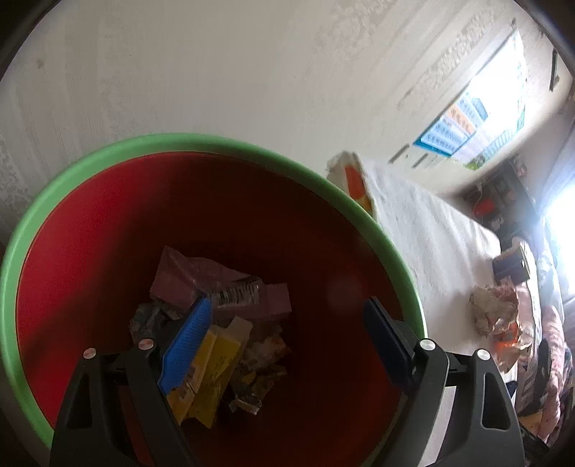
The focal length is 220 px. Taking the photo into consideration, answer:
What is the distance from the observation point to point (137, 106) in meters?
0.184

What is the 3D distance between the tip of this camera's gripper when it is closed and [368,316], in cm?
5.1

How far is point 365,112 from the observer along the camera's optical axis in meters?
0.357

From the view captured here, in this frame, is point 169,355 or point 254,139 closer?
point 169,355

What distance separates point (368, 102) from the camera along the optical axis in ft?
1.088

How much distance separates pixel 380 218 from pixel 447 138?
681 millimetres

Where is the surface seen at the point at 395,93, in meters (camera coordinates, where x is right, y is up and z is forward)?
(0.210, 0.290, 0.321)

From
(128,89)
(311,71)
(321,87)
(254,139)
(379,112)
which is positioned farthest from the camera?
(379,112)

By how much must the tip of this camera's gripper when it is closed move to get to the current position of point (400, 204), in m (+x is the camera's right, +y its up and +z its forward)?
(0.122, 0.076, 0.086)

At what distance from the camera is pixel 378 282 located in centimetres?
12.4

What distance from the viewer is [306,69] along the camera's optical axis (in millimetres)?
237

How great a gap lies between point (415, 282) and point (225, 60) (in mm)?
313

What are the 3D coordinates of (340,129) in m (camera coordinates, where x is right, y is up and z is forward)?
(0.103, 0.221, 0.383)

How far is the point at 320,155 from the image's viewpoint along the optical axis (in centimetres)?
44.3

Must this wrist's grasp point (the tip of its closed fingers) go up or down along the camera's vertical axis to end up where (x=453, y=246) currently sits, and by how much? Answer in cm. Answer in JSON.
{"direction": "up", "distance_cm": 2.8}

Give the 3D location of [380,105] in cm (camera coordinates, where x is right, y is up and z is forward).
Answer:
(18.3, 26.9, 34.8)

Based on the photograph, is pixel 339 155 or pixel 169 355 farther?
pixel 339 155

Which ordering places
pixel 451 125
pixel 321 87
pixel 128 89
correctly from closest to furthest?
pixel 128 89 → pixel 321 87 → pixel 451 125

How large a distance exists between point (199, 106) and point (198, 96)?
0.055 ft

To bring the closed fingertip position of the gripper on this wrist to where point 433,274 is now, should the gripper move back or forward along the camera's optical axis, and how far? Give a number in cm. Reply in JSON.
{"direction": "forward", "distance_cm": 6.0}

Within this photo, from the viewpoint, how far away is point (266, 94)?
258mm

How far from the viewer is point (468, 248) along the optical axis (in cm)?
26.6

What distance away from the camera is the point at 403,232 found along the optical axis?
0.195 metres

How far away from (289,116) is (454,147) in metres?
0.759

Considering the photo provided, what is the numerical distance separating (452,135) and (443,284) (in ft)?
2.238

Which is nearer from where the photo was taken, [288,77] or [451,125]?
[288,77]

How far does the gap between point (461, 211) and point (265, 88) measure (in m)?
2.073
